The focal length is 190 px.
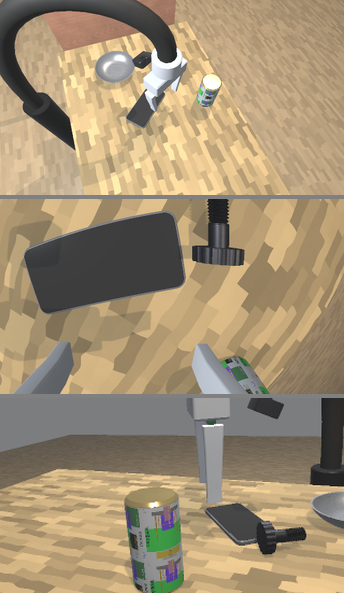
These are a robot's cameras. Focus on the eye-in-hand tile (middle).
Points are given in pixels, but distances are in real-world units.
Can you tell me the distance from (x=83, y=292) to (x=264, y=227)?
210 mm

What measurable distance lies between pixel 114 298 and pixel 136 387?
130mm

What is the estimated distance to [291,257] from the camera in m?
0.213

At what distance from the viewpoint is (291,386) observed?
1.279 metres

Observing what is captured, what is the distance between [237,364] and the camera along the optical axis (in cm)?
22.2

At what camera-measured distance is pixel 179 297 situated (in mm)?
204

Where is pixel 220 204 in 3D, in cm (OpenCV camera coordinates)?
(4.5, -7.9, 15.2)

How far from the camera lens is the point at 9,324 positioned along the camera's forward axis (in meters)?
0.177

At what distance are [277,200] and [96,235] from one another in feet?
0.673

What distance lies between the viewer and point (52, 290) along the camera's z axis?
0.170m

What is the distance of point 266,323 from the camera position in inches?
9.28

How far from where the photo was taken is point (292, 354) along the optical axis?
0.266 meters

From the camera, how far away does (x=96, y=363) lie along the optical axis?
0.699 ft

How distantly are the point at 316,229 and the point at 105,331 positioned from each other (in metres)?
0.309

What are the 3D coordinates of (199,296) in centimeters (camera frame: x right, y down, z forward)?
(3.0, 0.0, 20.8)

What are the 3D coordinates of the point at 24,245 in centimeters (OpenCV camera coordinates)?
(-15.1, -5.9, 15.7)
